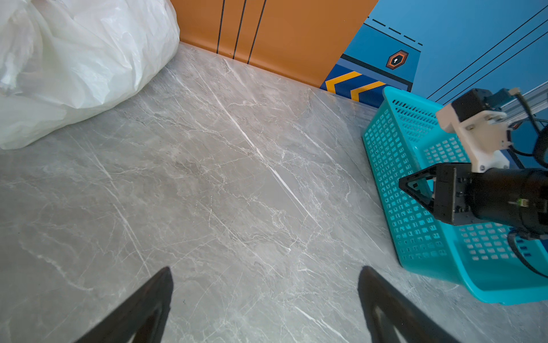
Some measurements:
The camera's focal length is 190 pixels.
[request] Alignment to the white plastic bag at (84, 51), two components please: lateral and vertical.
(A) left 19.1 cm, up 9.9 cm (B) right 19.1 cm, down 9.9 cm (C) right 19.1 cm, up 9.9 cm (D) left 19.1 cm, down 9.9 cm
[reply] (A) left 19.1 cm, up 9.9 cm
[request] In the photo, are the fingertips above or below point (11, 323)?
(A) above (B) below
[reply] (A) above
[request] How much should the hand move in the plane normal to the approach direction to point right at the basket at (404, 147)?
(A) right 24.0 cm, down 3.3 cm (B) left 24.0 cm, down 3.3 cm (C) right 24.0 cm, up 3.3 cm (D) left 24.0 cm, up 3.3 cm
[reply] (A) right 24.0 cm, down 3.3 cm
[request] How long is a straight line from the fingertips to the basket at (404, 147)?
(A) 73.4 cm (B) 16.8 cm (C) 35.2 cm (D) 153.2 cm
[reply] (C) 35.2 cm
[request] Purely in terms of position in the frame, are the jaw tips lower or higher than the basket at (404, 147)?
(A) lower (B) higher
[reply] (A) lower
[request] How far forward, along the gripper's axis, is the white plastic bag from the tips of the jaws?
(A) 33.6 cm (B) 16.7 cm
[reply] (B) 16.7 cm
